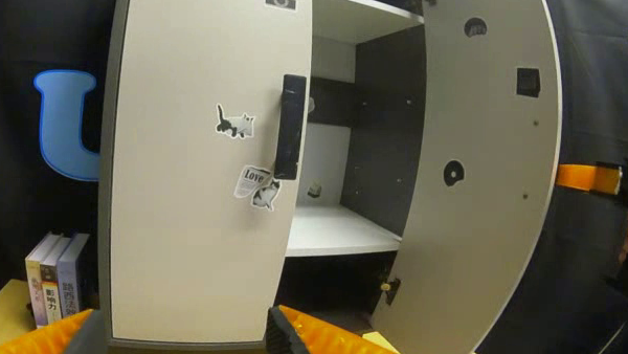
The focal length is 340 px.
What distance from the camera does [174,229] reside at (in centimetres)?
39.8

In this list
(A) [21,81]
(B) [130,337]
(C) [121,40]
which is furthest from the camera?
(A) [21,81]

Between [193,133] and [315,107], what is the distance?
1.276ft

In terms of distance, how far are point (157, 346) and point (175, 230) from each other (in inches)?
9.27

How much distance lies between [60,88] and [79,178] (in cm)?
25.9

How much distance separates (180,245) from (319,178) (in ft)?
1.38

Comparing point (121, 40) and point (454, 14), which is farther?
point (454, 14)

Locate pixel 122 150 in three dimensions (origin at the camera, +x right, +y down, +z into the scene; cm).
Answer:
(-22.1, -3.5, 35.0)

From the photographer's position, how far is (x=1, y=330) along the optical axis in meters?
0.41

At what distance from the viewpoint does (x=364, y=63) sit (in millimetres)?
704

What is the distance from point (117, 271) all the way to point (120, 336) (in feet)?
0.47

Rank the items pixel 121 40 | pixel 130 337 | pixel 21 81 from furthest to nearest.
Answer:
1. pixel 21 81
2. pixel 130 337
3. pixel 121 40

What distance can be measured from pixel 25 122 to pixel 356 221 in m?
0.80

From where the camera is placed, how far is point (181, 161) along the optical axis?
0.38m

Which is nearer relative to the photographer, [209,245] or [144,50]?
[144,50]

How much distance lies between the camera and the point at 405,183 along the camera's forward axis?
611 millimetres

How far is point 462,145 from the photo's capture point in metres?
0.47

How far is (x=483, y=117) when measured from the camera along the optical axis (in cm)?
43.1

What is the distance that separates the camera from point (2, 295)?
0.51 m

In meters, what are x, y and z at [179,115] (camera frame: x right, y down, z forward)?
(-0.155, -0.082, 0.369)

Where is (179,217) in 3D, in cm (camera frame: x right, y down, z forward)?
(-16.5, 5.9, 39.6)

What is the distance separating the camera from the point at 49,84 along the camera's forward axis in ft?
1.92
